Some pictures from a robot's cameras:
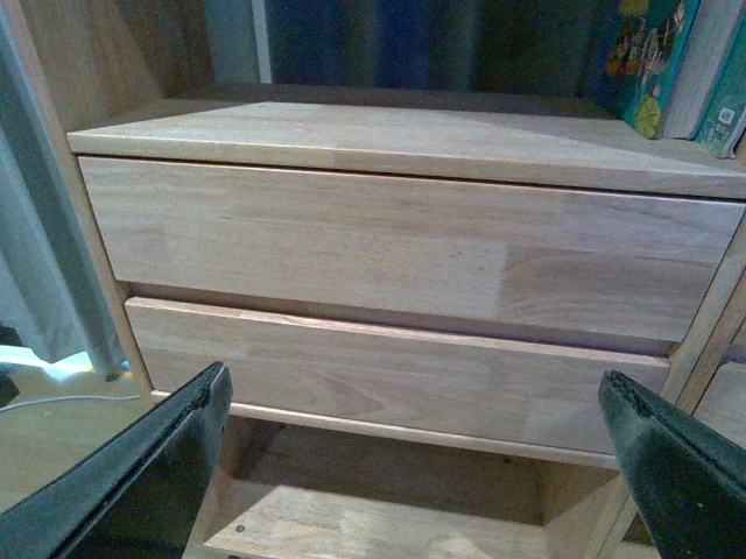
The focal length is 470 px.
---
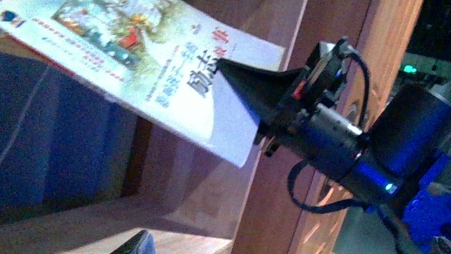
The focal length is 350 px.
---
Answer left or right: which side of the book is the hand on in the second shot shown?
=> Right
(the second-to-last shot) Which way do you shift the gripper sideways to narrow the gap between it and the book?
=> Right
